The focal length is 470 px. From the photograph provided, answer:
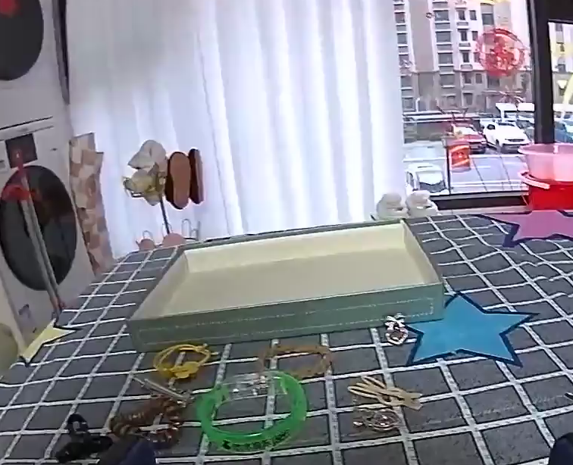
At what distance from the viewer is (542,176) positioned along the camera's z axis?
6.049 ft

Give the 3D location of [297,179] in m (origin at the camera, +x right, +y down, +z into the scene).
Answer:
(0.047, -0.241, 2.129)

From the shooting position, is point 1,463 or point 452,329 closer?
point 1,463

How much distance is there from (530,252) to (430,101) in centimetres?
177.8

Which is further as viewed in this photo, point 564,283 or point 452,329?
point 564,283

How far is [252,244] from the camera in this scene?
597mm

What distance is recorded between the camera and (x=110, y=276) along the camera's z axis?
0.656m

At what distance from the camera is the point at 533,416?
0.810ft

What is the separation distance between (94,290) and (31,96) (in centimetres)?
150.7

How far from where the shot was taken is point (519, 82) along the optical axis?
2038mm

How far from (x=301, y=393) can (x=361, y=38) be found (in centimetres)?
190.0

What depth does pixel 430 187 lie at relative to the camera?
7.323ft

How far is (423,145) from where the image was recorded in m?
2.169

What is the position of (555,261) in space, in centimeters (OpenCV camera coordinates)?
(30.2, 2.5, 46.5)

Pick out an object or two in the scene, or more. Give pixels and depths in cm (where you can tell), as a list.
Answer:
- tan braided cord bracelet (296, 357)
- brown wooden bead bracelet (149, 421)
- translucent green plastic bangle (252, 410)
- yellow elastic hair tie (183, 359)
- blue felt star (460, 329): 36.8 cm

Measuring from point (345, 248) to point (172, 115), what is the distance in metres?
1.762

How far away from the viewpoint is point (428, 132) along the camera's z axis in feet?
7.051

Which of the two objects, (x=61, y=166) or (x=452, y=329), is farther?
(x=61, y=166)
